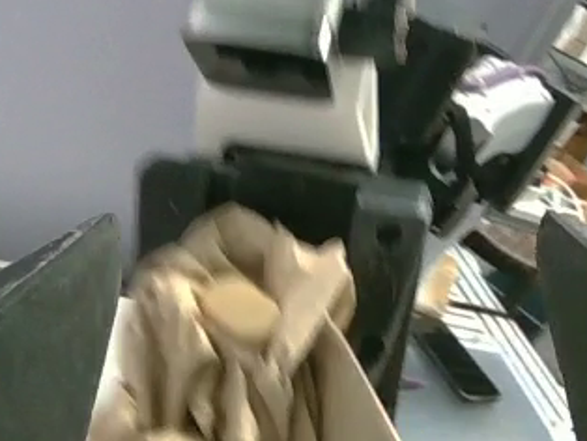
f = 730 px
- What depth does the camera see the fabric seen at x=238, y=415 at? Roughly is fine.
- 16 centimeters
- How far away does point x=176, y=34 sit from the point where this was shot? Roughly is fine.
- 72 centimeters
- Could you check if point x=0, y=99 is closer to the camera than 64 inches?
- yes
